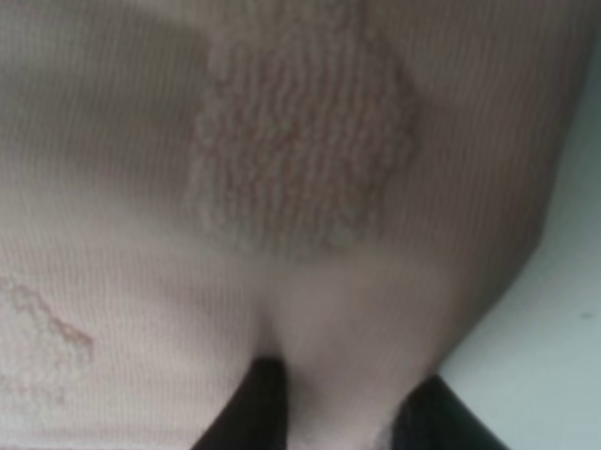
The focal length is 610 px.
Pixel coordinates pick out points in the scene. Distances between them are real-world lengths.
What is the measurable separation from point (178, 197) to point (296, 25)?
35 mm

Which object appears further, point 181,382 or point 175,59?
point 181,382

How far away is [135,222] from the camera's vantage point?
10.8cm

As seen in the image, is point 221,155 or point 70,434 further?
point 70,434

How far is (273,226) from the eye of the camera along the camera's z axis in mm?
106

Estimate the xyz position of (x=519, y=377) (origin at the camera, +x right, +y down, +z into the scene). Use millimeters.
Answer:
(45, 31, 124)

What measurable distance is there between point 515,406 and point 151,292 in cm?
7.8

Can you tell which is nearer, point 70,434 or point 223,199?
point 223,199

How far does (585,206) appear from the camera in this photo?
0.108 meters

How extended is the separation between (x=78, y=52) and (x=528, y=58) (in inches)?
2.72

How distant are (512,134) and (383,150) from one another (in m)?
0.021

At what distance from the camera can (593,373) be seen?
12.1 centimetres

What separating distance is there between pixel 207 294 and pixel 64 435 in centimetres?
5.2

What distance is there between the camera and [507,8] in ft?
0.296

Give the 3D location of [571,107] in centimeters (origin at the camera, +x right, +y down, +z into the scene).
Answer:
(4.4, -1.9, 9.9)

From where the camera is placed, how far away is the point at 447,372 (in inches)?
5.01

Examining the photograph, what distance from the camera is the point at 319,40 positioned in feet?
0.302

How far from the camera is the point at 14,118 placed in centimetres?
10.1

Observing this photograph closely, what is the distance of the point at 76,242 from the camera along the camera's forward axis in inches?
4.42

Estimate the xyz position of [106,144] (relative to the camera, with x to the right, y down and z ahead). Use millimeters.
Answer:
(-32, -13, 103)
